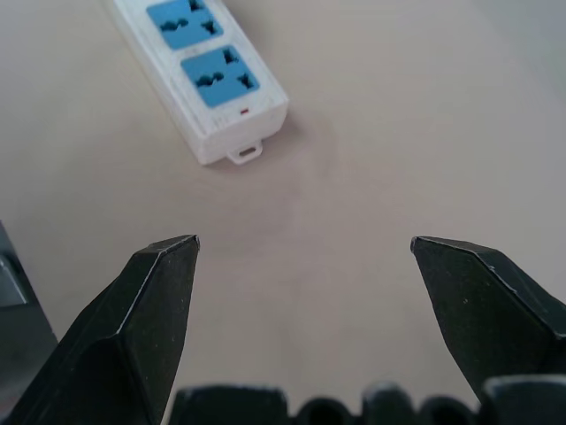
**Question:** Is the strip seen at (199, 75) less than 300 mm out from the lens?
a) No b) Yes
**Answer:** b

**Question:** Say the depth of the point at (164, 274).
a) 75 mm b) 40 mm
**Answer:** a

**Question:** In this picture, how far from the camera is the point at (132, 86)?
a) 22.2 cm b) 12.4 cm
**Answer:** a

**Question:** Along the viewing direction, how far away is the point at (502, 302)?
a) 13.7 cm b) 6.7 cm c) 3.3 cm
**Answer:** b

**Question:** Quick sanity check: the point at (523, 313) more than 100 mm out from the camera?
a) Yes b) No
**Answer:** b

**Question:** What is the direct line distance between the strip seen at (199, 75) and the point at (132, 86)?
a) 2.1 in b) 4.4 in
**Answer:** a

